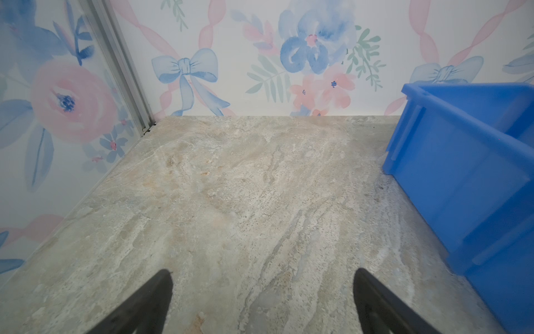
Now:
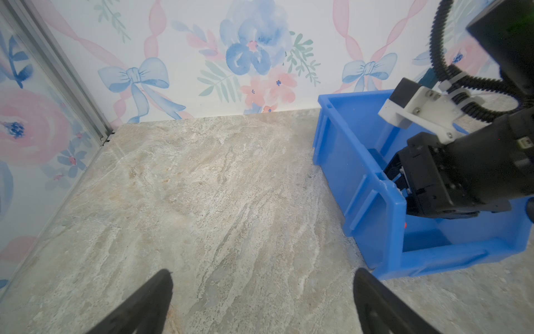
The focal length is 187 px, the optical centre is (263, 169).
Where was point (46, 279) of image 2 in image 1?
[59, 266]
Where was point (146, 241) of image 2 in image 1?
[177, 238]
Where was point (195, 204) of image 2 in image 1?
[237, 203]
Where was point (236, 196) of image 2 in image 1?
[287, 199]
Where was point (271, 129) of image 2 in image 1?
[323, 132]
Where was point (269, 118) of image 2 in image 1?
[320, 121]
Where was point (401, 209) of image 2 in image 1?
moved
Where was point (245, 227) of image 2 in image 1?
[301, 239]
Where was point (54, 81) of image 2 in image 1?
[110, 65]
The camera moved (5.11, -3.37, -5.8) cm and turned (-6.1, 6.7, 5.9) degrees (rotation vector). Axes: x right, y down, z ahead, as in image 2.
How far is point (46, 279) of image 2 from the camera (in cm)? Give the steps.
Same point in image 1: (59, 266)
Lens distortion: small, but non-square pixels can throw off triangulation
Depth by eye ≈ 24.0 cm
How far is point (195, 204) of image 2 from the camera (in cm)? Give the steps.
Same point in image 1: (237, 203)
Lens distortion: small
With the camera's turn undone = (237, 203) rotated by (6.1, -6.7, -5.9) degrees = (217, 187)
Disparity in x = 217 - 195 = 22 px
Pixels from centre = 217 - 263 = -46 px
Depth = (focal length * move right - pixels from centre * move ahead) / disparity = (187 * 5.11 - (-46) * (-5.8)) / 22 = (955.57 - 266.8) / 22 = 688.77 / 22 = 31.3 cm
